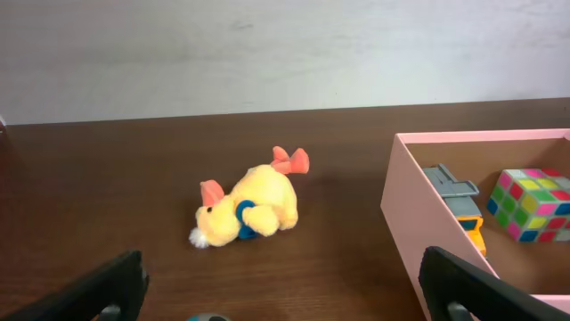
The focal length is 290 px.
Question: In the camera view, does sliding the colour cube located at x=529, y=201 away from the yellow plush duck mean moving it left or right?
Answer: right

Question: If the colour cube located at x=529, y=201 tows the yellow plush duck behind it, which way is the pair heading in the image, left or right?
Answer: right

